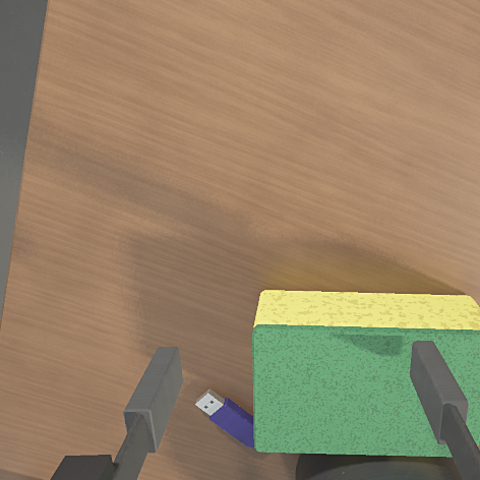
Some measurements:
distance left right from fingers to the plug?
4.0 cm left.
Depth reading at the sponge near (362, 370)?
19.8 cm.
Tell me how far the end effector's fingertips are from the surface at (390, 445).
7.5 cm.
Euclidean distance, fingertips → the surface at (284, 443)?
5.7 cm.
How far forward until the jaws are level with the plug?
4.5 cm.
In the wrist view, how should the gripper be shifted to sit in line with the sponge near (362, 370)?
3.1 cm right, 1.1 cm down.
